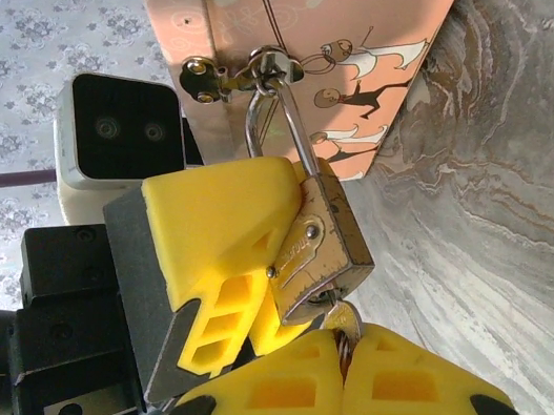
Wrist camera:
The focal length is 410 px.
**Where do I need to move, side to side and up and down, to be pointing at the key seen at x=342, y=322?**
0.0 centimeters left; 1.0 centimeters up.

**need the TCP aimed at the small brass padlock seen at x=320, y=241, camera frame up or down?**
Up.

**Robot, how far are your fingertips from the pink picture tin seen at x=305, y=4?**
8.5 centimeters.

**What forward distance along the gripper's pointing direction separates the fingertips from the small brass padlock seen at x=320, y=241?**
0.9 centimeters.

